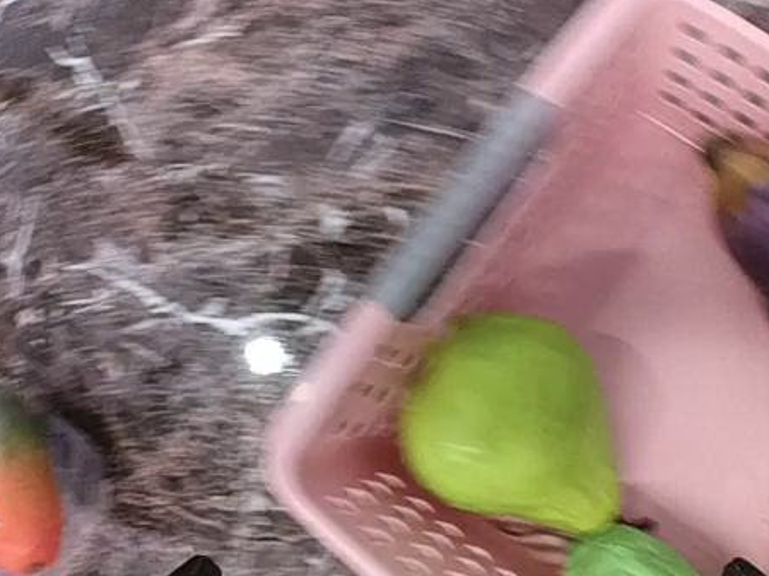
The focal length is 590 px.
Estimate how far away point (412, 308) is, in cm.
17.4
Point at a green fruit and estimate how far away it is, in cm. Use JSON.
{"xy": [504, 421], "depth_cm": 17.5}
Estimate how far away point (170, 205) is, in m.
0.29
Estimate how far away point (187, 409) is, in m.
0.27
